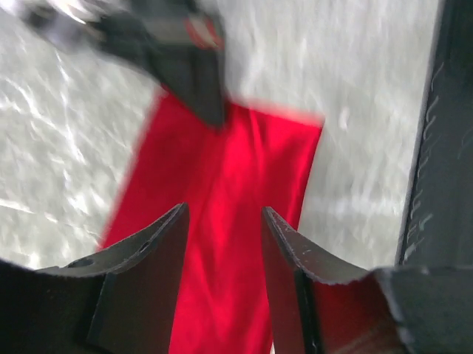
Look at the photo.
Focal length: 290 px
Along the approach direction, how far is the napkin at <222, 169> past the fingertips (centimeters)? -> 9.7 cm
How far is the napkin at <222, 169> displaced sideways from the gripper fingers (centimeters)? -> left by 0.8 cm
